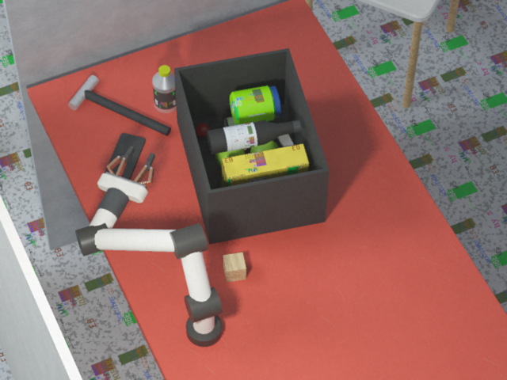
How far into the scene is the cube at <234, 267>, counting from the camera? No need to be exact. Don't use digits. three hundred seventy-three centimetres
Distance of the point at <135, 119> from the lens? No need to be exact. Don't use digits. four hundred three centimetres
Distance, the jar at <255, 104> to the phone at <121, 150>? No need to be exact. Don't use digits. thirty-eight centimetres
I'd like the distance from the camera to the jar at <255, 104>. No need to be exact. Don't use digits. three hundred eighty-eight centimetres
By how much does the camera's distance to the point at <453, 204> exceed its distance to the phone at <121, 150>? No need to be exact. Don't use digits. ninety-four centimetres
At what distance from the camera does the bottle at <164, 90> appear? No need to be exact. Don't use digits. three hundred ninety-nine centimetres
